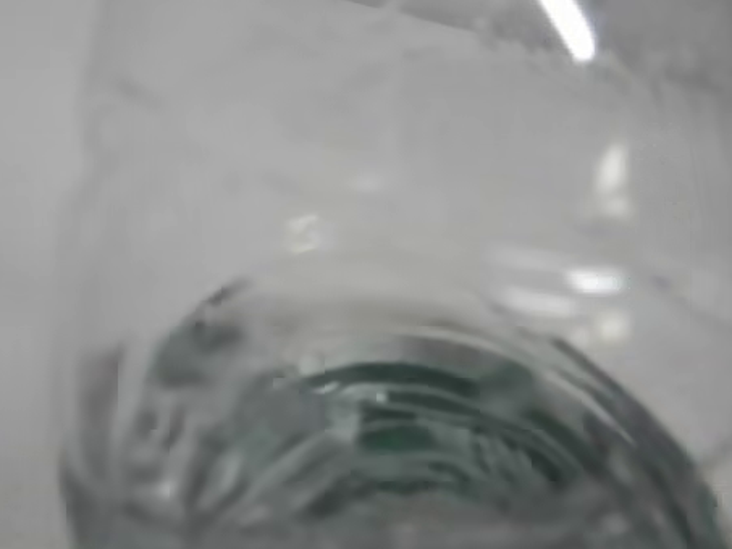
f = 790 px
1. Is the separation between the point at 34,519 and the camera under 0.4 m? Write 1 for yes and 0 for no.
1
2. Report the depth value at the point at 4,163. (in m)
The point at 4,163 sits about 0.299 m away.
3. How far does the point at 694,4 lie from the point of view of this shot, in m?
Roughly 0.578 m from the viewpoint.
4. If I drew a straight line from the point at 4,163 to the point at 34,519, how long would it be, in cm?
My estimate is 17.1 cm.
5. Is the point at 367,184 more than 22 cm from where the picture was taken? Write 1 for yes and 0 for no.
1
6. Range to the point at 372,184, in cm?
34.4 cm or so.
